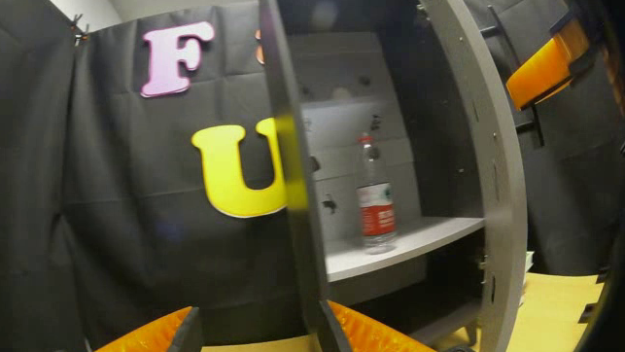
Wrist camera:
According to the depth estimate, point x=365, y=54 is 795 mm from the camera.
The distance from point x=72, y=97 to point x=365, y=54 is 1042 mm.
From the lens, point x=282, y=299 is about 864 mm away.
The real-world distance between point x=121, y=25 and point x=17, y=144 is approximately 721 mm.
